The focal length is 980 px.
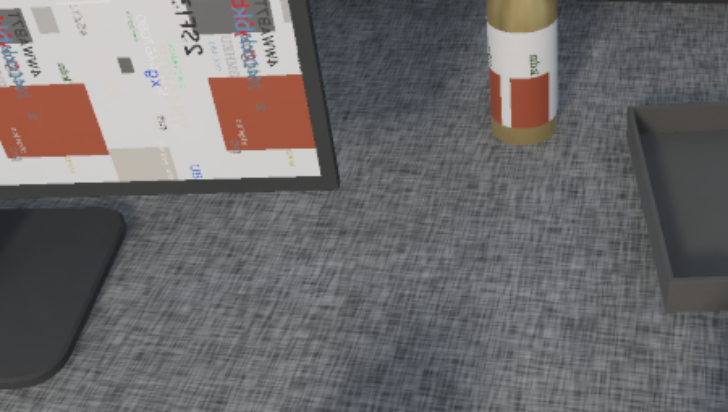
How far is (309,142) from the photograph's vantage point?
0.565 m

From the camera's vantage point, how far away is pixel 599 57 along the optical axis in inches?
32.75

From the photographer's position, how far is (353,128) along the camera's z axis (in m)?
0.790

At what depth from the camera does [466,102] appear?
0.801 m

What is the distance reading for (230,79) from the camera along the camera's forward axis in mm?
545

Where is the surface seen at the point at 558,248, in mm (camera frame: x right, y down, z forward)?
(130, 28, 648)

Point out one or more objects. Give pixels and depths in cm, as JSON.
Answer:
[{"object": "bottle", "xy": [521, 37], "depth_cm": 68.9}]

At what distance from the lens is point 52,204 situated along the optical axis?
757mm

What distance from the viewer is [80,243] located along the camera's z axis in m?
0.699

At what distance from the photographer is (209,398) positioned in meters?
0.581
